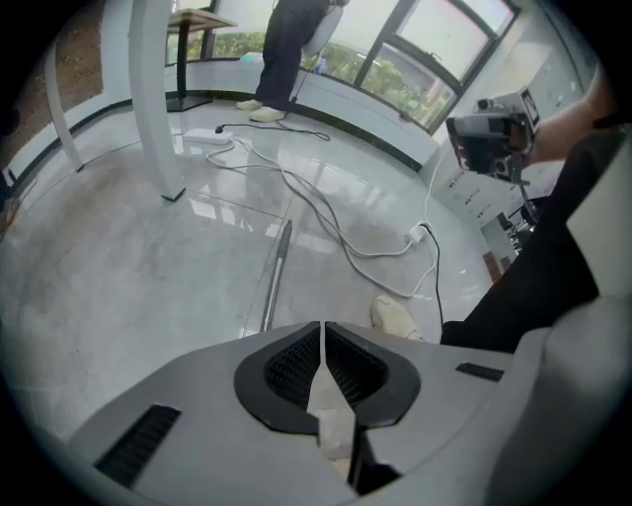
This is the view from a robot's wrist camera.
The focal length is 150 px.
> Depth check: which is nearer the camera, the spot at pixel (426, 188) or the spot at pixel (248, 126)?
spot at pixel (248, 126)
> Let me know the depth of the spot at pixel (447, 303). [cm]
45.1
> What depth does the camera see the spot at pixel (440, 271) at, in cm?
53.5
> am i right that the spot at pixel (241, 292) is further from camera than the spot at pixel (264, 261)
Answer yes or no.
No
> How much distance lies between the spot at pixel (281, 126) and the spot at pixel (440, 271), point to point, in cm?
115.5
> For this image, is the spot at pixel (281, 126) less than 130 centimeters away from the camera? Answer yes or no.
Yes
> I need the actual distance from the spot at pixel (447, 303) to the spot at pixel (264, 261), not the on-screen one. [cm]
65.6
